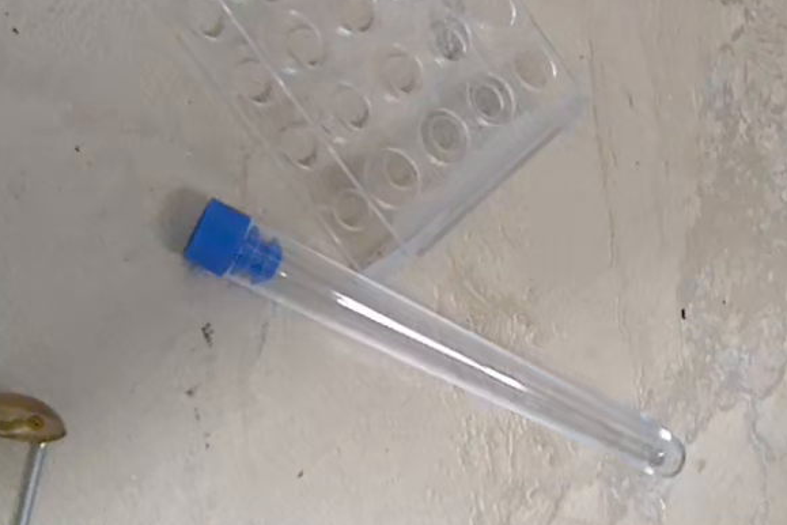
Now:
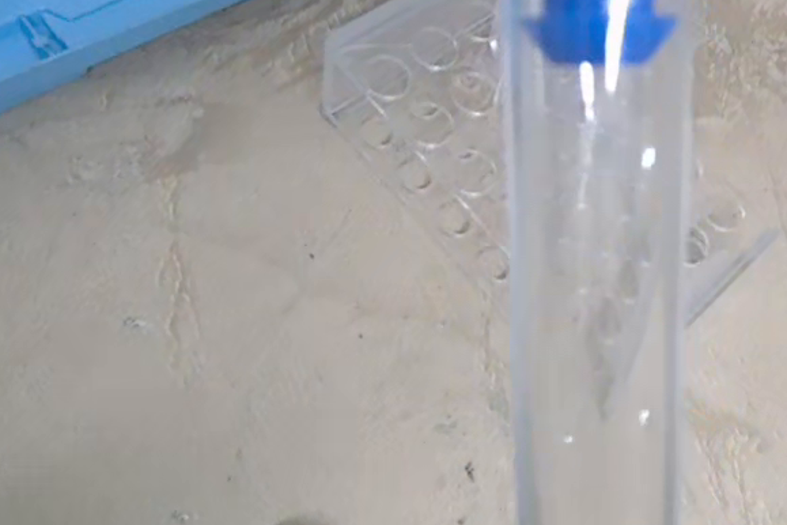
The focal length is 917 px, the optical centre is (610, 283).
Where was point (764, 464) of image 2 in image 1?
[537, 356]
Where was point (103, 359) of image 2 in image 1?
out of view
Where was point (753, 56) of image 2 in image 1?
out of view
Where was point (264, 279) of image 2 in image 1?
out of view
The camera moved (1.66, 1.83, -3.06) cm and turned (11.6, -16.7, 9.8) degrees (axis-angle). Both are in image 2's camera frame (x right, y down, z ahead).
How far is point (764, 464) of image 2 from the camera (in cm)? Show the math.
Match in image 1: (537, 356)
Lens distortion: small, but non-square pixels can throw off triangulation
Depth by eye ≈ 29.5 cm
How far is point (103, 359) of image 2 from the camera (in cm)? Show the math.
Match in image 1: out of view, so can't triangulate
Depth by eye ≈ 24.9 cm
